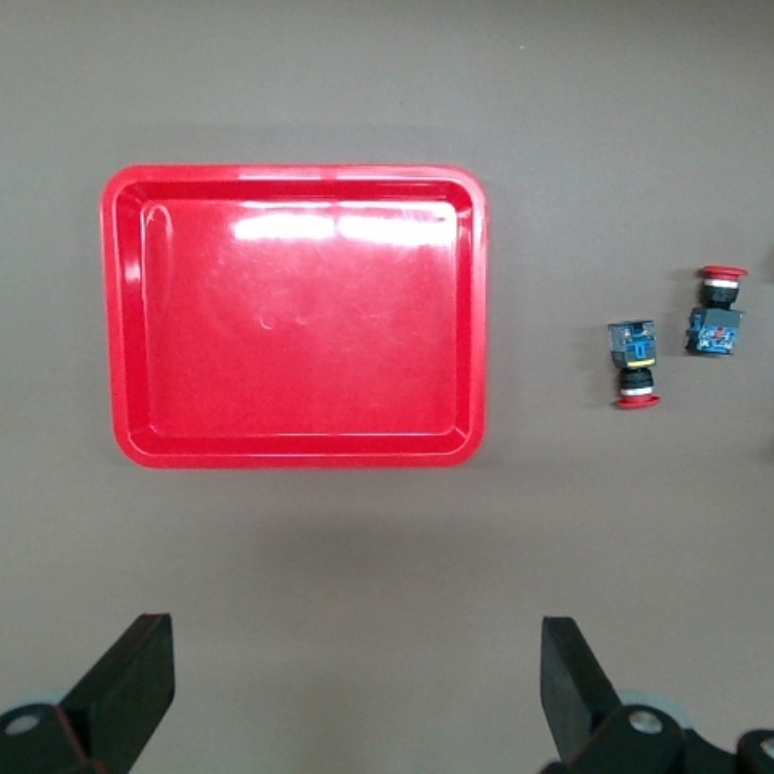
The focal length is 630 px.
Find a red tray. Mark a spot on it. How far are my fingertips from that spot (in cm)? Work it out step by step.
Where the fingertips would meet: at (359, 630), depth ≈ 16.4 cm
Red tray: at (297, 324), depth ≈ 57.4 cm
Ahead = object depth − fingertip depth = 57.4 − 16.4 = 41.0 cm
Right of the fingertips ≈ -8.2 cm
Down from the fingertips ≈ -12.6 cm
Straight-line distance = √(ahead² + right² + down²) = √(41.0² + (-8.2)² + (-12.6)²) = 43.7 cm
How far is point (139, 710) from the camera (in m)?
0.13
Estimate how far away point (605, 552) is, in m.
0.61
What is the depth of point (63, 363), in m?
0.58
